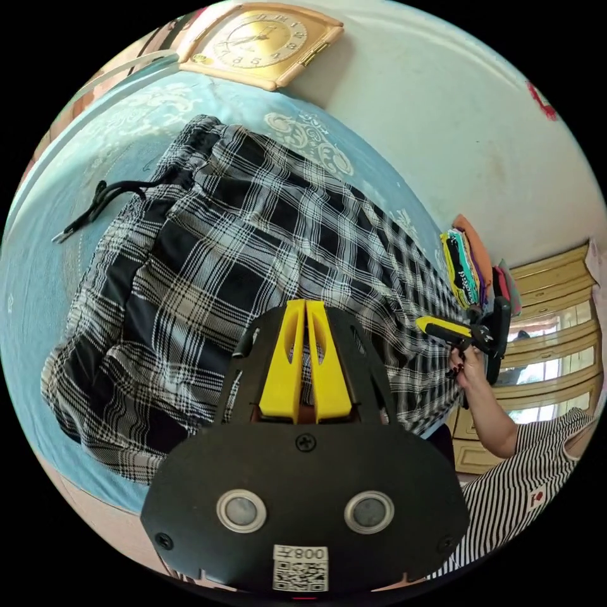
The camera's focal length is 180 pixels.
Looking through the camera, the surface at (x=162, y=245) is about 159 mm away.
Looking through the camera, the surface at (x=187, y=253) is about 179 mm away.
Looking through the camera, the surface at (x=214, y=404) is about 166 mm away.
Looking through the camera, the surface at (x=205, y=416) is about 159 mm away.
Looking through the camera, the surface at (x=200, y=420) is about 155 mm away.
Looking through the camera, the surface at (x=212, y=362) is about 177 mm away.
